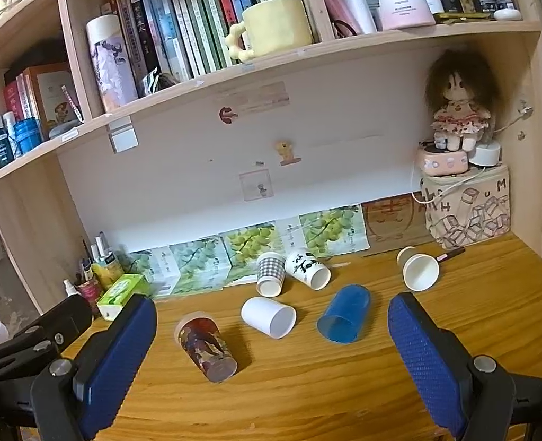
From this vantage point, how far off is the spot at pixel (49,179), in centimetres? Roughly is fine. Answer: 75
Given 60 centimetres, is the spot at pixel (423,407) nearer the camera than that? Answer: yes
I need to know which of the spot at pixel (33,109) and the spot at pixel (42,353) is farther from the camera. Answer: spot at pixel (33,109)
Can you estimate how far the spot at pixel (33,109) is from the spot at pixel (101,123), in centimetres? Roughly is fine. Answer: 34
